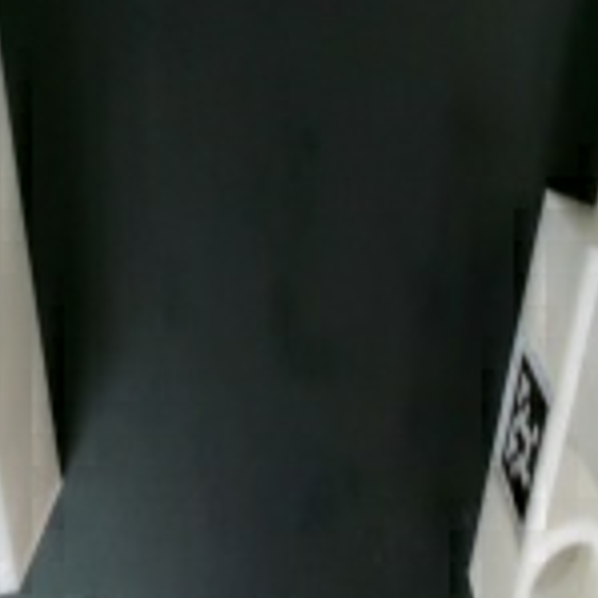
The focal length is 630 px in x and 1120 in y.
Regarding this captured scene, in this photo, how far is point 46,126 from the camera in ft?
0.56

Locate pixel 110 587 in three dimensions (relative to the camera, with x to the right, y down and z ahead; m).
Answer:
(-0.058, 0.050, 0.198)

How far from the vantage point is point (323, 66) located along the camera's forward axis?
165 millimetres

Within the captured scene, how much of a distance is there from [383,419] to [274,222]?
4.6 cm

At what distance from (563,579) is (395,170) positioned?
3.30 inches

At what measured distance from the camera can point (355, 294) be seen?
0.582 ft

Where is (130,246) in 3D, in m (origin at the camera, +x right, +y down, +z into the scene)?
(-0.046, -0.008, 0.176)

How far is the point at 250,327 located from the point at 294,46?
4.6cm

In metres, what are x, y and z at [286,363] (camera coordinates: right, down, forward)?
(-0.003, 0.010, 0.182)

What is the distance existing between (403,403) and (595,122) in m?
0.07

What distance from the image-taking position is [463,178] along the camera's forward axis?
0.17m

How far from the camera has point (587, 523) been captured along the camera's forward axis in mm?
159

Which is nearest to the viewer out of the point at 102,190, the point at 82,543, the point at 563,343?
the point at 563,343

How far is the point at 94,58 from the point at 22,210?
0.03 m

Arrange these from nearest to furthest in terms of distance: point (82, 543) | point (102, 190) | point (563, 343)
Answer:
point (563, 343) → point (102, 190) → point (82, 543)

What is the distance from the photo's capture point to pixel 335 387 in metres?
0.18

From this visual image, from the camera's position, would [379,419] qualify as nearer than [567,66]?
No

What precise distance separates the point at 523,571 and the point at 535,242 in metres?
0.05

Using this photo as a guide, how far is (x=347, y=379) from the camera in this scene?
183 mm

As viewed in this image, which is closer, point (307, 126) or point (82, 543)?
point (307, 126)

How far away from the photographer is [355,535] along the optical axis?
193 millimetres

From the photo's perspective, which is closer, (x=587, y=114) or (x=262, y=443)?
(x=587, y=114)

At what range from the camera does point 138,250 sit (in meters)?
0.18
